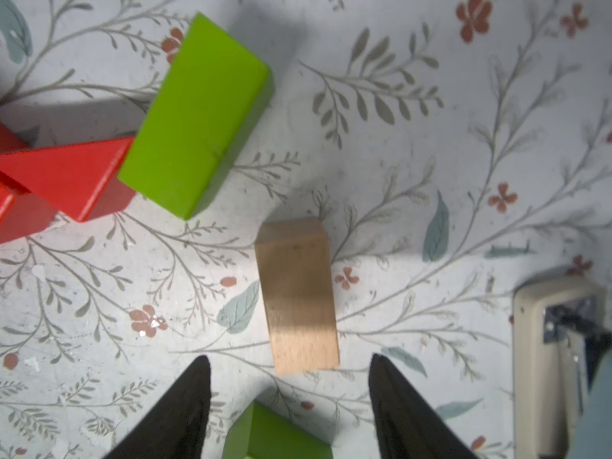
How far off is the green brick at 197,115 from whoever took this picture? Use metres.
0.088 metres.
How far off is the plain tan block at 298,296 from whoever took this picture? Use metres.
0.108 metres.
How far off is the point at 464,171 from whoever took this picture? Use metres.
0.131 metres.
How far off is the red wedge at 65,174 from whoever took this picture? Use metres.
0.090 metres.
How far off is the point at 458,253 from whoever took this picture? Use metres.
0.142 metres.
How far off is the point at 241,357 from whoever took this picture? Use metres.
0.146 metres.
